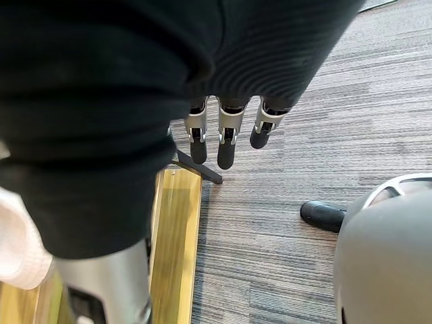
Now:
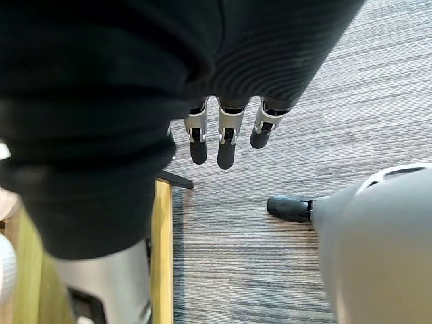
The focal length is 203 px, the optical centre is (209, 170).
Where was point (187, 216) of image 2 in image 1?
[212, 211]
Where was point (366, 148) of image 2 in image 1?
[418, 161]
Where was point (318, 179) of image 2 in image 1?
[360, 189]
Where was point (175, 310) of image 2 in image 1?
[193, 305]
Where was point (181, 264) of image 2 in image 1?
[201, 259]
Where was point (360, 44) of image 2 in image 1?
[420, 49]
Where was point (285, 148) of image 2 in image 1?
[326, 152]
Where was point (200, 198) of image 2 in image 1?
[228, 195]
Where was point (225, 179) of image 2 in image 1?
[256, 178]
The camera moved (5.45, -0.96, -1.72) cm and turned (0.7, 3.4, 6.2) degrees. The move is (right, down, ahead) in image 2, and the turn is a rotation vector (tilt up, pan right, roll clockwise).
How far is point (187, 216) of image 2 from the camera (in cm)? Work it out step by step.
In image 1: (212, 211)
Lens distortion: small
With the camera's turn undone = (212, 211) rotated by (-0.7, -3.4, -6.2) degrees = (205, 214)
Parallax in x = 205 - 187 = 18 px
Pixels from centre = 205 - 209 = -4 px
Depth = (focal length * move right - pixels from centre * move ahead) / parallax = (203 * 5.45 - (-4) * (-1.72)) / 18 = (1106.35 - 6.88) / 18 = 1099.47 / 18 = 61.1 cm
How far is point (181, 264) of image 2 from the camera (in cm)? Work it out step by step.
In image 1: (201, 259)
Lens distortion: small
With the camera's turn undone = (201, 259) rotated by (-0.7, -3.4, -6.2) degrees = (199, 263)
Parallax in x = 199 - 181 = 18 px
Pixels from centre = 199 - 209 = -10 px
Depth = (focal length * move right - pixels from centre * move ahead) / parallax = (203 * 5.45 - (-10) * (-1.72)) / 18 = (1106.35 - 17.2) / 18 = 1089.15 / 18 = 60.5 cm
